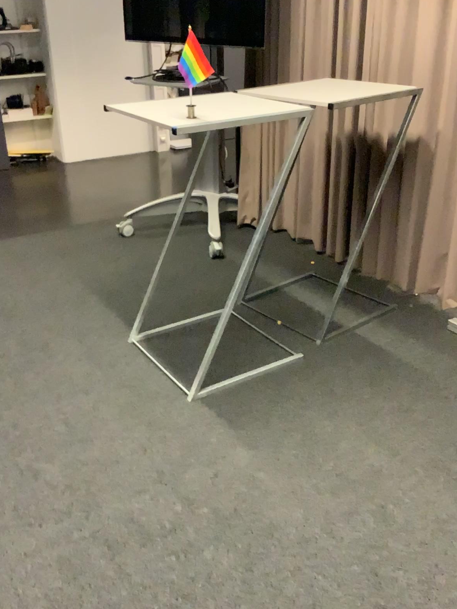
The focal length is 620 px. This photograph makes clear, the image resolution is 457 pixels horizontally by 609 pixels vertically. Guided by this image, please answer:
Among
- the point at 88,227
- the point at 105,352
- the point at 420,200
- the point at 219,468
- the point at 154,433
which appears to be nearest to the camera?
the point at 219,468

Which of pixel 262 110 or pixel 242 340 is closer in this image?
pixel 262 110

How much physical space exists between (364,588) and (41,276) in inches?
103

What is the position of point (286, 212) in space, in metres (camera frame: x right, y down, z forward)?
(0.38, -0.60, 4.06)

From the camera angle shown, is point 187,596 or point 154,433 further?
point 154,433

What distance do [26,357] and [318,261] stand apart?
1.83 metres

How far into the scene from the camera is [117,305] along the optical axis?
10.8ft

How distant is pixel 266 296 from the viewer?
336 cm

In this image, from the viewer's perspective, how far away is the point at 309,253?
3.92m

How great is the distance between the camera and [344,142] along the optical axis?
347cm

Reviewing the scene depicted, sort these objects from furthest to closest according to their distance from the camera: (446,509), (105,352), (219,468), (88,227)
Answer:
(88,227) → (105,352) → (219,468) → (446,509)

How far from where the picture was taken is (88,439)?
2.31 metres

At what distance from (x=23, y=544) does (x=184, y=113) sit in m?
1.51

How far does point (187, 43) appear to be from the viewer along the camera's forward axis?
2.27m

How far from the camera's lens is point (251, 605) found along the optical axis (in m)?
1.68

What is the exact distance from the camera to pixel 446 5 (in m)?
2.77

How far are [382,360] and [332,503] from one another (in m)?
0.93

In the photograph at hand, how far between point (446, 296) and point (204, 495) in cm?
174

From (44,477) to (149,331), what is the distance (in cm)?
103

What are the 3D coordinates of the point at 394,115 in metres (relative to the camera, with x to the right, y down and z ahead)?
(0.84, -0.96, 3.16)

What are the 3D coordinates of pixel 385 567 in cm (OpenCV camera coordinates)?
(44, 74, 178)

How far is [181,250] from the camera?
4008 millimetres

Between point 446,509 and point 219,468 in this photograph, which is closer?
point 446,509
